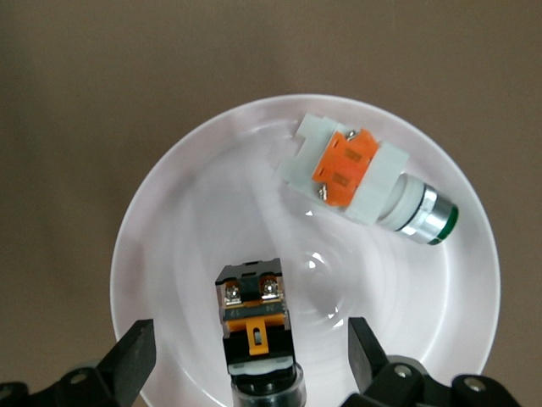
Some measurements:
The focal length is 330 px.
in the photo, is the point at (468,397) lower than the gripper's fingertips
yes

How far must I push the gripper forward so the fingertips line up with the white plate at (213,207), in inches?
0.4 inches

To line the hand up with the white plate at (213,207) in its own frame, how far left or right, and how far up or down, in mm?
left 19 millimeters and up 58 millimeters

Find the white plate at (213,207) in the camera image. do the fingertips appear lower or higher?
lower

